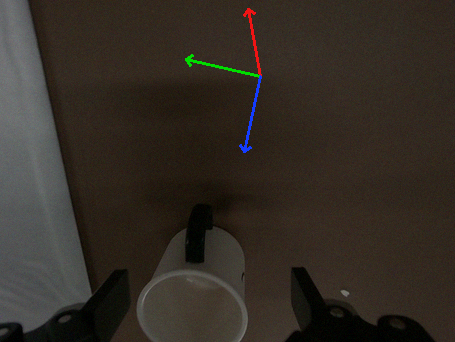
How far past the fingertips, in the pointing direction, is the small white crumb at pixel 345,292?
6 in
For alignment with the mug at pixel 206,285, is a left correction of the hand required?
yes
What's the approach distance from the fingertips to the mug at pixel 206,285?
6 in
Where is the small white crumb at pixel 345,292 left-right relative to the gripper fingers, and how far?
right 6 in
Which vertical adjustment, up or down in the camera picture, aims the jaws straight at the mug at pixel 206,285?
down
